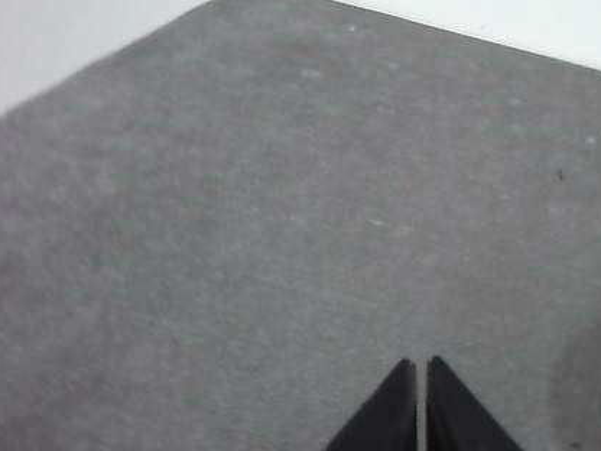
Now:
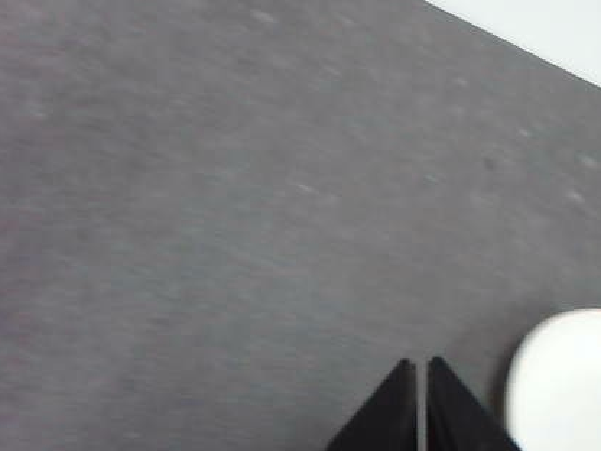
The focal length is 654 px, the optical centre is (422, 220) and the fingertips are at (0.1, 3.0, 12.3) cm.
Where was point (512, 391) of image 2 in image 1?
out of view
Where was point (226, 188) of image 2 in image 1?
[298, 233]
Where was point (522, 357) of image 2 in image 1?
out of view
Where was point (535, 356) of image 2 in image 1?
out of view
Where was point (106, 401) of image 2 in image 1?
out of view
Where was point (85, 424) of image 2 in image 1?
out of view
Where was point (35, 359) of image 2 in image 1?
[132, 418]
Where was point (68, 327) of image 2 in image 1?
[161, 383]
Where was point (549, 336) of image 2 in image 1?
out of view
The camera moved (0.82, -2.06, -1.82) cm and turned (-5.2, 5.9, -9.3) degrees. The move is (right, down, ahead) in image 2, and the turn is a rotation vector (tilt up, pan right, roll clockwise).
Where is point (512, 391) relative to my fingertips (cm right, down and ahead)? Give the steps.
Same point in image 1: out of view, so can't triangulate
Depth ≈ 29.6 cm
Right of the camera = (x − centre x) × depth / focal length = (512 − 422) × 29.6 / 654 = 4.1 cm
Down from the camera = (y − centre y) × depth / focal length = (391 − 220) × 29.6 / 654 = 7.7 cm
From the fingertips = (right, down, depth) − fingertips = (4.1, 7.7, 29.6) − (0.1, 3.0, 12.3) = (4.0, 4.7, 17.3) cm
Is that point where the fingertips would close? no
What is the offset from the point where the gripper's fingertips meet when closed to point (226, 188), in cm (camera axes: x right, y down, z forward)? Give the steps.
Same point in image 1: (298, 233)
Lens distortion: small
Corrected for the turn = (298, 233) rotated by (5.2, -5.9, 9.3) degrees = (231, 147)
Parallax in y = 147 − 188 = -41 px
Pixels from centre = 147 − 220 = -73 px
Depth = (focal length × move down − pixels from centre × move ahead) / parallax = (654 × (-2.06) − (-73) × (-1.82)) / (-41) = (-1347.24 − 132.86) / (-41) = -1480.1 / (-41) = 36.1 cm
Right of the camera = (x − centre x) × depth / focal length = (226 − 422) × 36.1 / 654 = -10.8 cm
Down from the camera = (y − centre y) × depth / focal length = (188 − 220) × 36.1 / 654 = -1.8 cm
From the fingertips = (right, down, depth) − fingertips = (-10.8, -1.8, 36.1) − (0.1, 3.0, 12.3) = (-10.9, -4.8, 23.8) cm
Is that point where the fingertips would close? no
